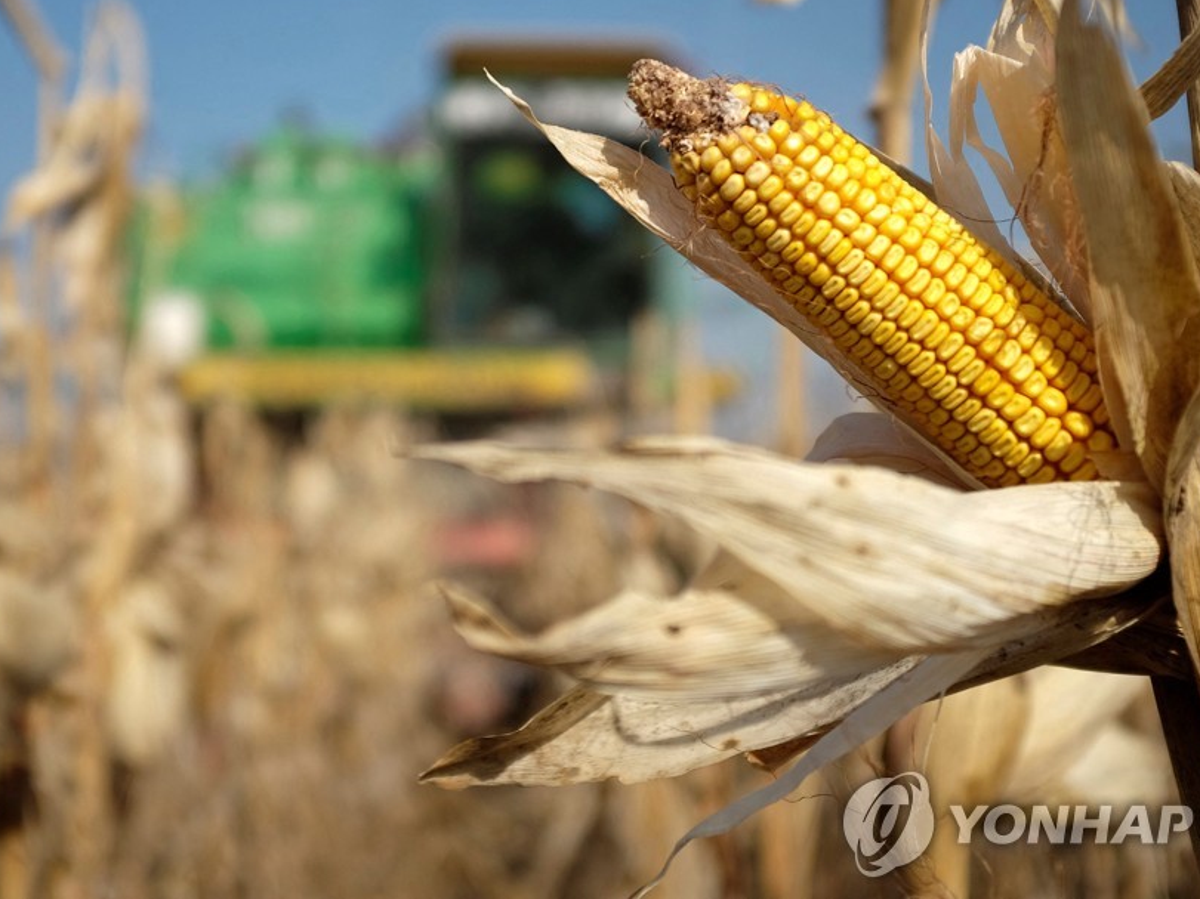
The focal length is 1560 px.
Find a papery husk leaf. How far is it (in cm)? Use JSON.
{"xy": [872, 537], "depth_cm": 40.0}
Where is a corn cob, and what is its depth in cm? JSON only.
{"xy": [888, 280], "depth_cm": 44.2}
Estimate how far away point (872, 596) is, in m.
0.40
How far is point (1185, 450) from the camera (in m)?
0.40
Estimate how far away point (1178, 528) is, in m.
0.40
